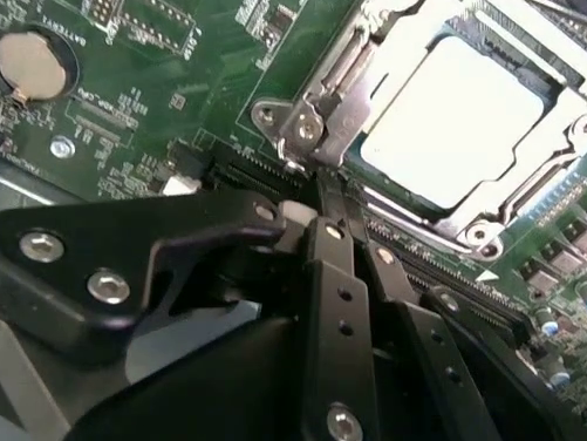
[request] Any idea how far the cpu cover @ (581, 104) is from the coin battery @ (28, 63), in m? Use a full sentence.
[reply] Between the cpu cover @ (581, 104) and the coin battery @ (28, 63), the distance is 0.160 meters.
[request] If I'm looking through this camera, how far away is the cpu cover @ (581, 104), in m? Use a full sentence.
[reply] The distance between the lens and the cpu cover @ (581, 104) is 0.132 meters.
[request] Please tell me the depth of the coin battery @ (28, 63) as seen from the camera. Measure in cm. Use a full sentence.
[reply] The z-distance from the camera to the coin battery @ (28, 63) is 13.5 centimeters.
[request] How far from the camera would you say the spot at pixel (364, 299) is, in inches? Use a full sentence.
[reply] Relative to the camera, the spot at pixel (364, 299) sits at a depth of 3.7 inches.
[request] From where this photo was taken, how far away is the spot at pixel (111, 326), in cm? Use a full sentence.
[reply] The depth of the spot at pixel (111, 326) is 6.6 centimeters.
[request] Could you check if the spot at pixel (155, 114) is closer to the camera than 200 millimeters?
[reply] Yes
